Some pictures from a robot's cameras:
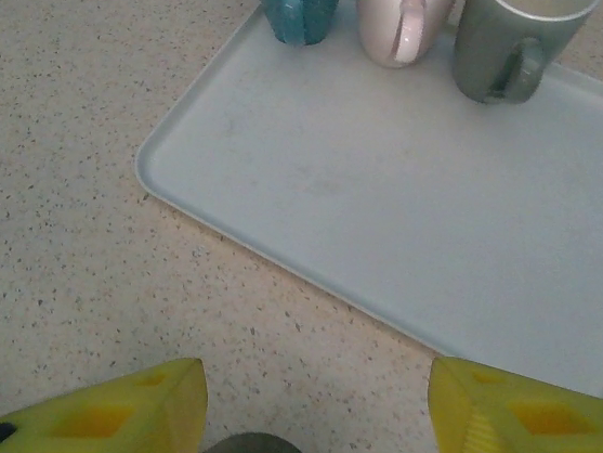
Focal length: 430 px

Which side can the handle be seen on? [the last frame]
right
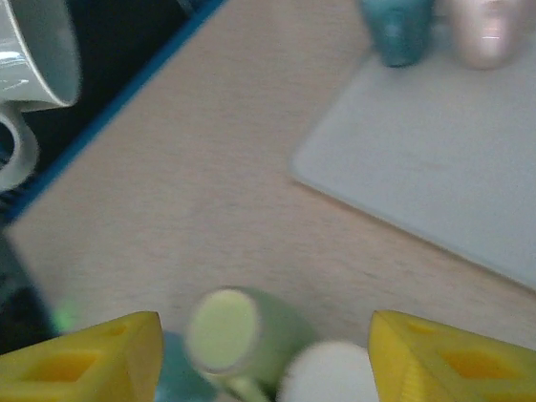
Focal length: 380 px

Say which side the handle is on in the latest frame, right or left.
left
